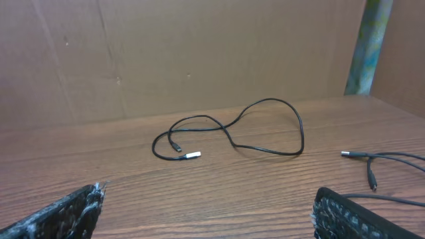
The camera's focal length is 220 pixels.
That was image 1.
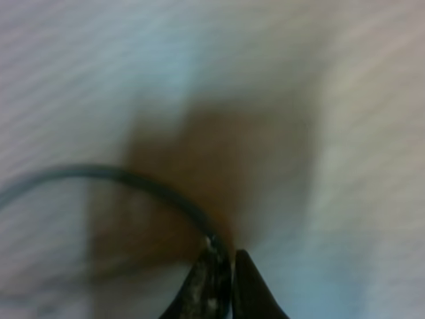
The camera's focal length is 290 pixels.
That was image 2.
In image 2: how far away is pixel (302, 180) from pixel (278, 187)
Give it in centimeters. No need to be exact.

1

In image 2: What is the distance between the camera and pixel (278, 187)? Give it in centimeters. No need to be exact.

10

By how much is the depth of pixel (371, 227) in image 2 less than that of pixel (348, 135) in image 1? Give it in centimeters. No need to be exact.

35

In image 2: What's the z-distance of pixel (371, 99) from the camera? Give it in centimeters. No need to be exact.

10

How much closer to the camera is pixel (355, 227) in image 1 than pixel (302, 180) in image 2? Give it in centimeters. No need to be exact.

3

